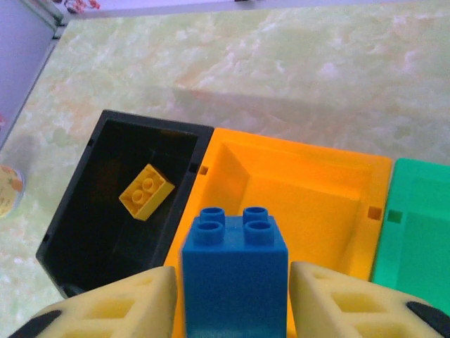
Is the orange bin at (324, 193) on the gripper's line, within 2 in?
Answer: no
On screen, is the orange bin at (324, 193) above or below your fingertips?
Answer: The orange bin at (324, 193) appears above the fingertips in the picture.
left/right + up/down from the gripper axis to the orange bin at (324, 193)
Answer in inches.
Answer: The alignment correction needed for the orange bin at (324, 193) in the gripper's frame is 3.2 in right and 1.8 in down.
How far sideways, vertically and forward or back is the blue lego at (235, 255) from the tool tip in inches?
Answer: 0.0 in right, 0.7 in up and 0.3 in back, relative to the hand.
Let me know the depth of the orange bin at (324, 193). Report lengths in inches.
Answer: The depth is 9.3 in.
